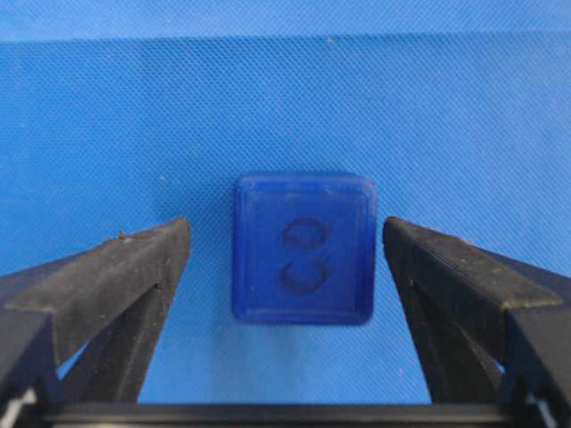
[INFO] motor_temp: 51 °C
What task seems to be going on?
Picking up or placing a block.
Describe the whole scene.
Two dark gripper fingers reach in from the lower left and lower right, with a square blue block between them. The block has dark curved marks on its face. Behind it is a lighter blue surface with a fine woven-looking texture.
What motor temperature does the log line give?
The log line gives a motor temperature of 51 °C.
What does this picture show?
A blue block with dark curved markings sits on a lighter blue textured surface, with a dark gripper finger on either side of it.
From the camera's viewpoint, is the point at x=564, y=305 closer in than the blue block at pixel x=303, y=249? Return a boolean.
True
